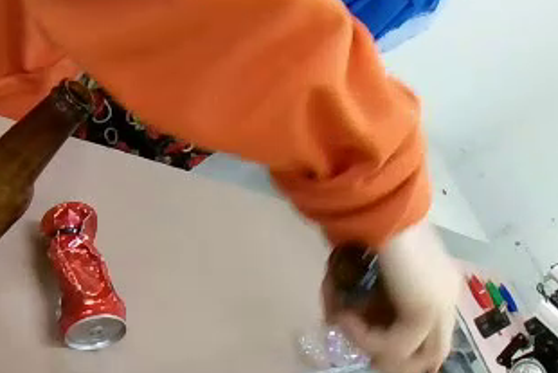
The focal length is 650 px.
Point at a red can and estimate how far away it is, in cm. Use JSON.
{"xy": [83, 296], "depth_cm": 49.6}
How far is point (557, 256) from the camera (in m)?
3.529
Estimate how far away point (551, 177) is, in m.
3.544
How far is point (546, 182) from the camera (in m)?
3.566
